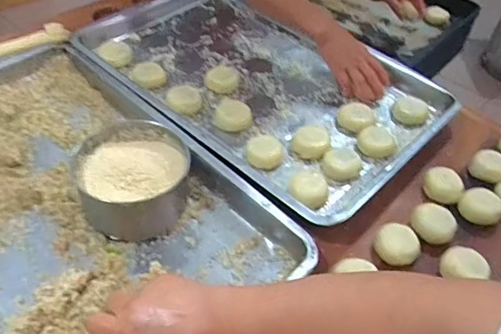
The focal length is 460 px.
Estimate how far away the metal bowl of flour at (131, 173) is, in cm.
59.6
